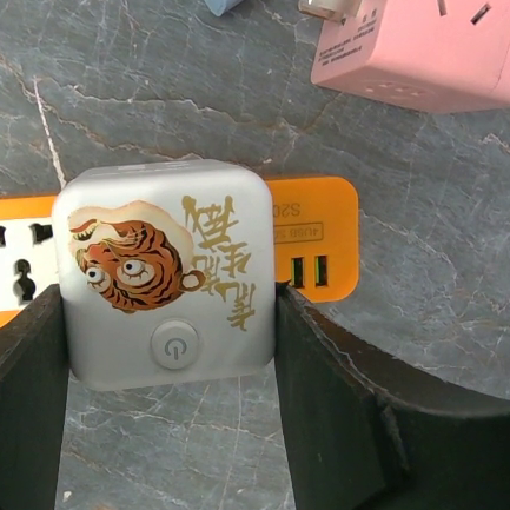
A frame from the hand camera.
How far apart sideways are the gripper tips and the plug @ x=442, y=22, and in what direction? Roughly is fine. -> right by 8 centimeters
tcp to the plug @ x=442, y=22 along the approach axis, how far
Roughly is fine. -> 7 centimeters
